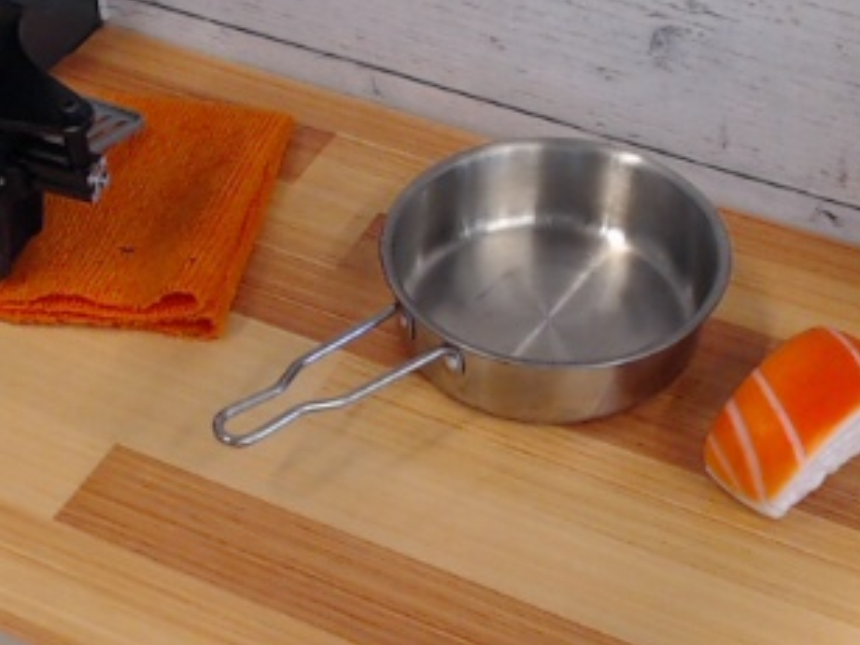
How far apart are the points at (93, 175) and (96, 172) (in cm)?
0.2
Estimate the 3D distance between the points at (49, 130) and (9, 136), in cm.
1.9
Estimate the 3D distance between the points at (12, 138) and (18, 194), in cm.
1.9
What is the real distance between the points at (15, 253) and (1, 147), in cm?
3.8
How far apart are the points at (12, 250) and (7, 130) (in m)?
0.04
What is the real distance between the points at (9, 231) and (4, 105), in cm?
4.1
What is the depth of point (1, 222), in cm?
48.0
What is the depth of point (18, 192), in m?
0.48
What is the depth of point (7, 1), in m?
0.47
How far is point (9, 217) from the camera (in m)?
0.48
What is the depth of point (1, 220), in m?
0.48
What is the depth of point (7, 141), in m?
0.47
